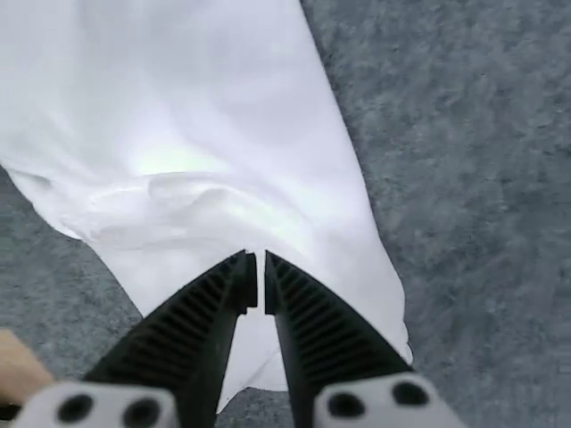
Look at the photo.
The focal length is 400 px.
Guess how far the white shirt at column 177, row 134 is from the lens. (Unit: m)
0.169m
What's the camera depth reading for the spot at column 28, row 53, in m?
0.157m
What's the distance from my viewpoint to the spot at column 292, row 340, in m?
0.096m
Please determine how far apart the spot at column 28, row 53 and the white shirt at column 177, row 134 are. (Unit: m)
0.063m
